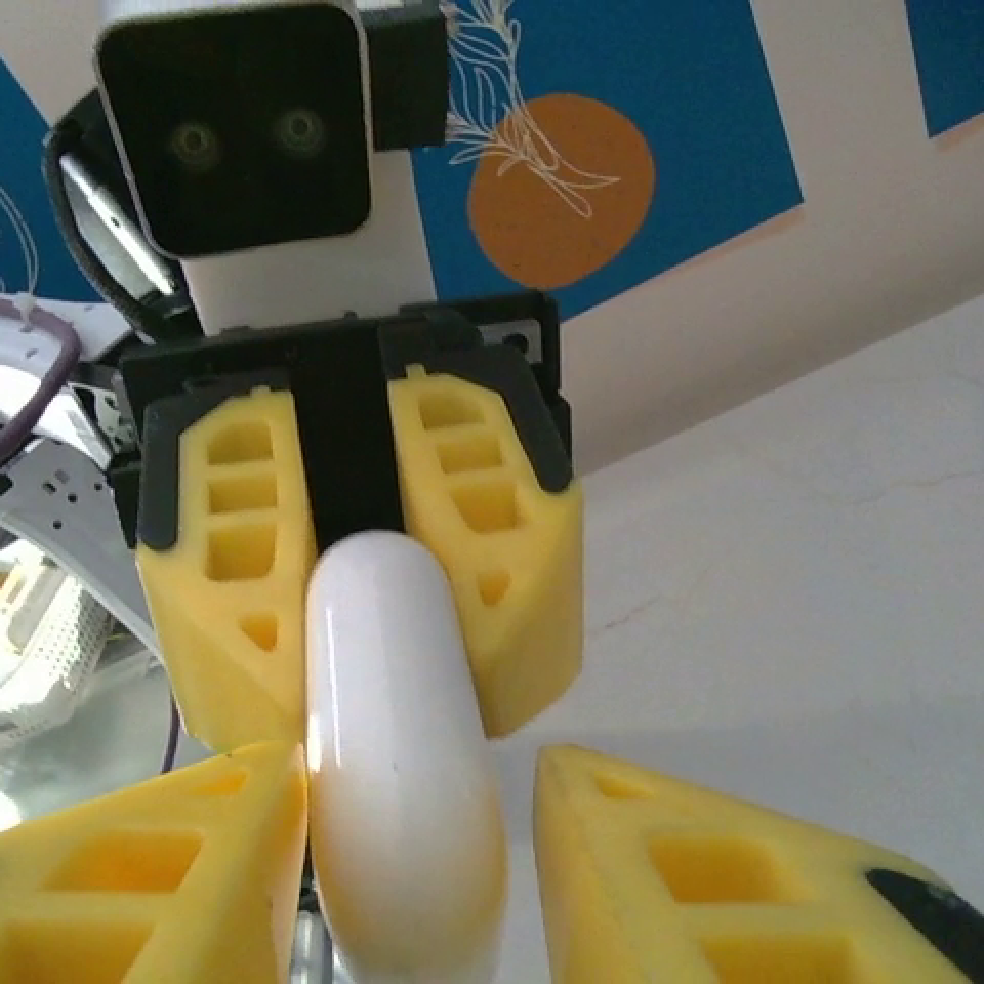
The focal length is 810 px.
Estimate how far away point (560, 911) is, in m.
0.080
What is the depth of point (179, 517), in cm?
12.1
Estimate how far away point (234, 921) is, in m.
0.060
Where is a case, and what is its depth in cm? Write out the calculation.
Position in the image: (398, 780)
Edges: (308, 761), (490, 755)
Size in pixels = sqrt((490 - 308)**2 + (761 - 755)**2) = 182 px
Actual size ~ 1.9 cm
Depth = focal length * actual size / size in pixels = 810 * 1.9 / 182 = 8.5 cm
